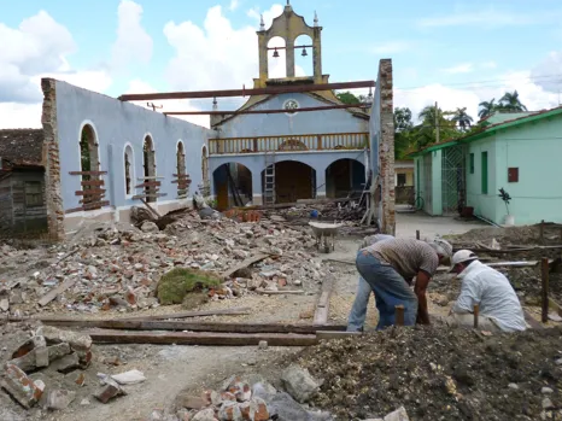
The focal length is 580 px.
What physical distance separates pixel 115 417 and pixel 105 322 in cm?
286

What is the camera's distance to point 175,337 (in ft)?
22.5

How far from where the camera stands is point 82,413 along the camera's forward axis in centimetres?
501

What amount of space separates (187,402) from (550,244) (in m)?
10.3

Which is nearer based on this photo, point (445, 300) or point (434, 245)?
point (434, 245)

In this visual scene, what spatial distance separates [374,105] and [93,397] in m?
18.6

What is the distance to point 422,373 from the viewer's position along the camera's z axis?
4.67 metres

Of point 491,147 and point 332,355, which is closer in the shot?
point 332,355

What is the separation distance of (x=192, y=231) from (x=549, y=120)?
11452 millimetres

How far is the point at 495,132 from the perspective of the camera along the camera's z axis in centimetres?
1846

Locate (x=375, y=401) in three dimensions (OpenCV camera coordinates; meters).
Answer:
(0.74, 1.49, 4.47)

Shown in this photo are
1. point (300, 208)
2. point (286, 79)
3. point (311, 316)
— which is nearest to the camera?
point (311, 316)

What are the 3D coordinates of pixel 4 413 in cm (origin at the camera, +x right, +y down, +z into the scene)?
(-235, 172, 476)

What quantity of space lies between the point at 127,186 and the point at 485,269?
15164 millimetres

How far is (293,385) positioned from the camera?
15.4 ft

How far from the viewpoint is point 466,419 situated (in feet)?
14.0

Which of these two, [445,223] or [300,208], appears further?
[300,208]

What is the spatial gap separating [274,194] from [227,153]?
3.45 m

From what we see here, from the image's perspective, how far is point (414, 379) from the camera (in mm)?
4614

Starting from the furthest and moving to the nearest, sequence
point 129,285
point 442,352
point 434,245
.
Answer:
point 129,285, point 434,245, point 442,352

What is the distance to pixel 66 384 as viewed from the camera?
17.7 ft

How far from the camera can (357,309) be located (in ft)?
21.3

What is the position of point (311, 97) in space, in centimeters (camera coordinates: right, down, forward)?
(164, -609, 3128)
